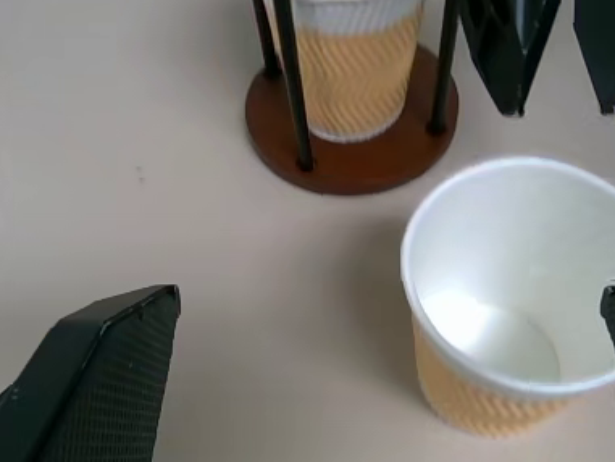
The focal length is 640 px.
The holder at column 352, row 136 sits 288 millimetres from the camera.
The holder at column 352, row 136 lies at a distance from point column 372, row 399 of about 119 millimetres.
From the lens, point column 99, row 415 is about 71 millimetres away.
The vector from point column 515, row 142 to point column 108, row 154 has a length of 196 millimetres.
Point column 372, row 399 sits 235 millimetres from the camera.
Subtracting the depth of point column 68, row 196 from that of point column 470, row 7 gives -133 millimetres.
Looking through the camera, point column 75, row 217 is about 293 millimetres away.
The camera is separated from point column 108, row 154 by 313 millimetres.
